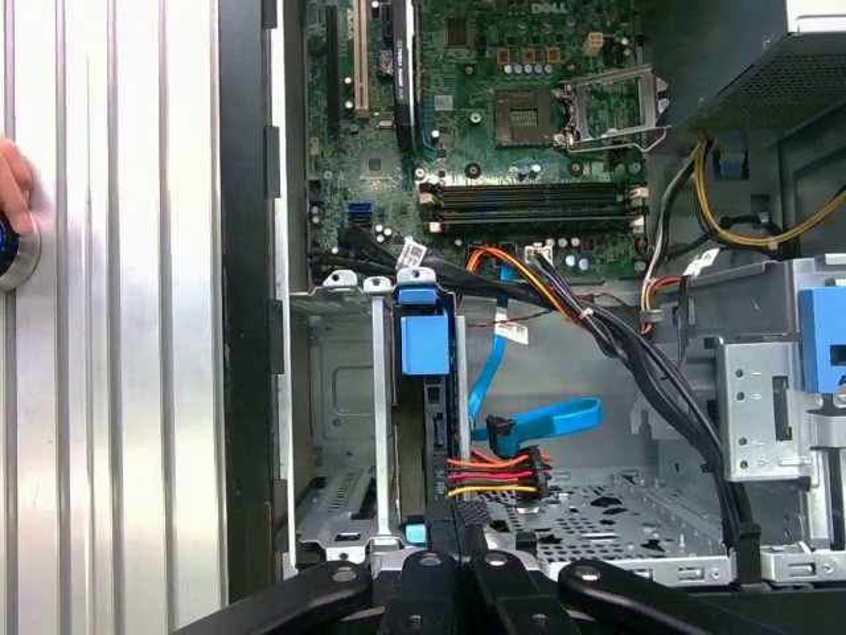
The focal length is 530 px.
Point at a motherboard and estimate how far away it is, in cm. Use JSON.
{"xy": [473, 122], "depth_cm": 37.9}
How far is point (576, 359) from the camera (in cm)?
39.4
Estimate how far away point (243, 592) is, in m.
0.213
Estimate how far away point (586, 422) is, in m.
0.210
